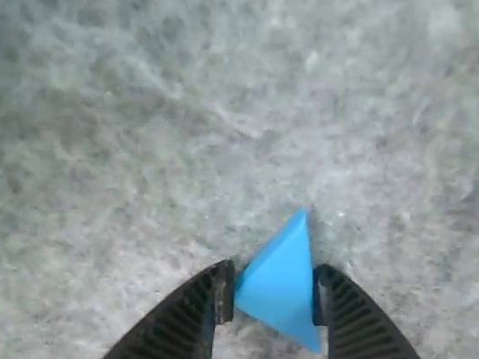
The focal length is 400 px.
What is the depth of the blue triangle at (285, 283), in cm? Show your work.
True size ~ 2.3 cm
Endpoints: (235, 288), (313, 281)
Size in the image = sqrt((313 - 235)**2 + (288 - 281)**2) = 78 px
Distance = focal length * true size / size in the image = 400 * 2.3 / 78 = 11.8 cm
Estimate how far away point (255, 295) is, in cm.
11.8
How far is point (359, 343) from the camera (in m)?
0.094
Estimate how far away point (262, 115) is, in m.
0.099
